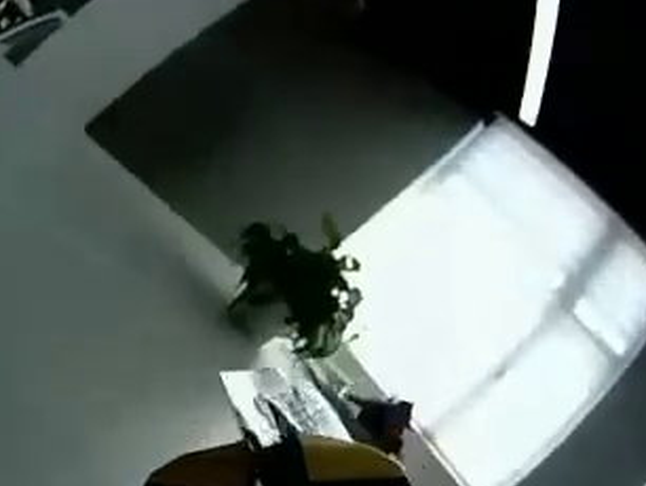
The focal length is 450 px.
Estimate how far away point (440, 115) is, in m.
2.897
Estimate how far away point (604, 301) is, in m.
2.140
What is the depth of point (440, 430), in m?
2.227
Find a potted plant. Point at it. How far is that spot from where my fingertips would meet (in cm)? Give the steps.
Where the fingertips would meet: pixel (254, 404), depth ≈ 12.4 cm
Potted plant: pixel (292, 286), depth ≈ 106.9 cm
Forward = object depth - fingertip depth = 106.9 - 12.4 = 94.5 cm
Right of the fingertips ≈ 7.2 cm
Down from the fingertips ≈ 7.9 cm
Straight-line distance = √(forward² + right² + down²) = √(94.5² + 7.2² + 7.9²) = 95.1 cm
